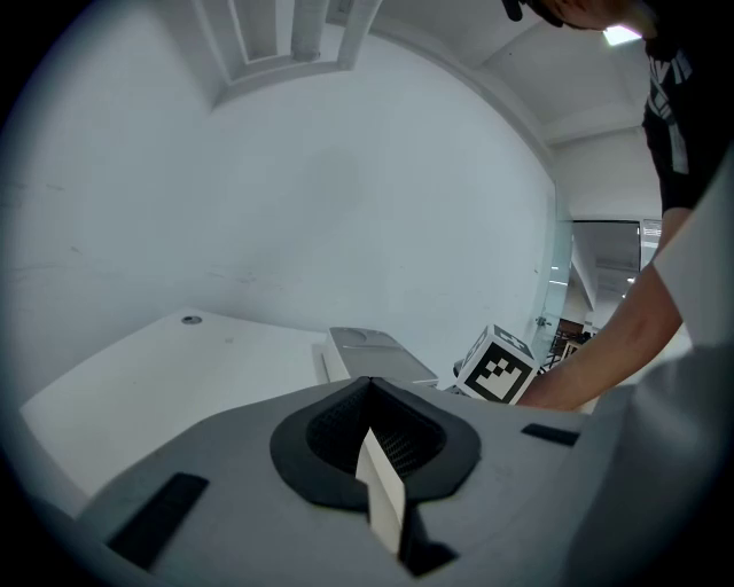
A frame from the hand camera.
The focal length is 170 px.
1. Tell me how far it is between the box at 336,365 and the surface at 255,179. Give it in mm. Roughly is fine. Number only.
687
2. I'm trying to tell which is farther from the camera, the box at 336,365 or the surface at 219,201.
surface at 219,201
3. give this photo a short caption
gripper view of a white desk and an arm
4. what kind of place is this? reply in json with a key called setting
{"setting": "indoor room with white walls"}
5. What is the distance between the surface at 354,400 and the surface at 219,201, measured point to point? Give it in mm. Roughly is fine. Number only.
777
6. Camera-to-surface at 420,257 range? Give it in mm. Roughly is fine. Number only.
755
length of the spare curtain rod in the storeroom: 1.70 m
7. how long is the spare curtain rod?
1.70 m
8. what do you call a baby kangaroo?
a joey
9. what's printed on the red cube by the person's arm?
the cube is white, with black marker patterns
